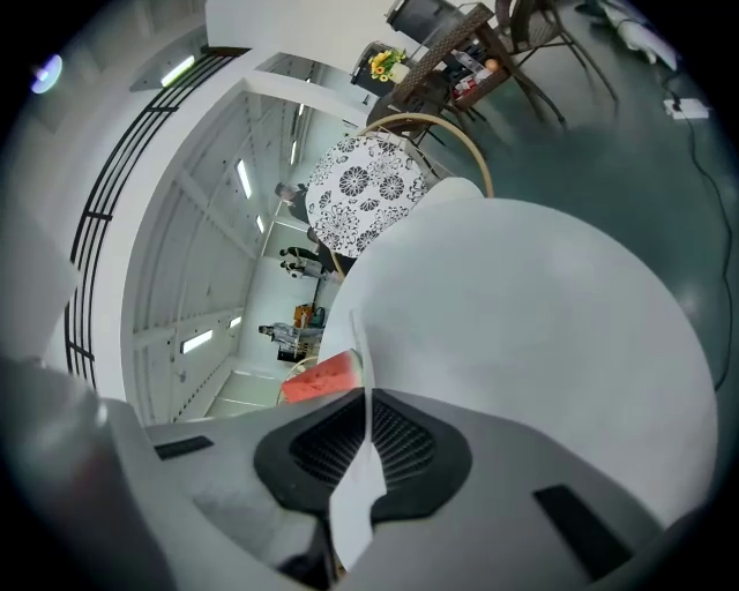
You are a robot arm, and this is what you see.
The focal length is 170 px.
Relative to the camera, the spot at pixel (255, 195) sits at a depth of 343.6 cm.
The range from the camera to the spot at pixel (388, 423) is 8.2 cm.
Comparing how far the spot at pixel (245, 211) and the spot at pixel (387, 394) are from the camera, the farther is the spot at pixel (245, 211).
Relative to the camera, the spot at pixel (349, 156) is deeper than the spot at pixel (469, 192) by 11.4 cm.
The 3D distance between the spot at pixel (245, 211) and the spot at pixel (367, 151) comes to 434.0 cm.
